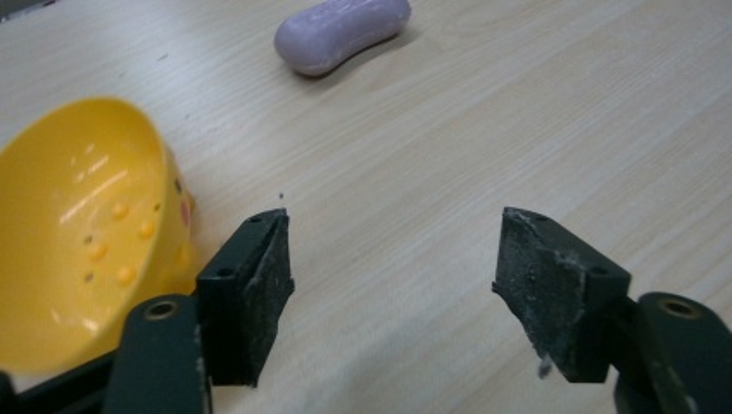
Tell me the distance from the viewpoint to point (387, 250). 0.17 m
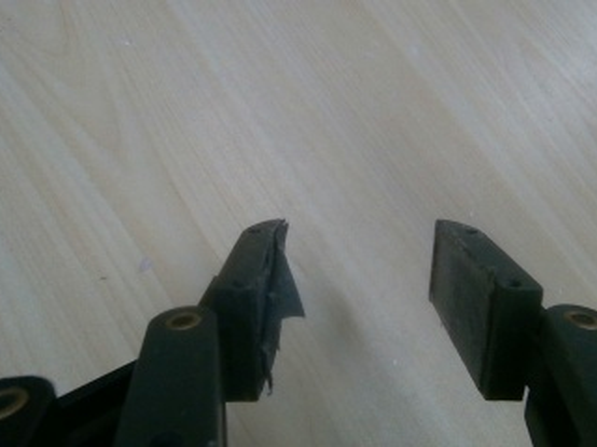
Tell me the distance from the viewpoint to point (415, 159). 0.17 m
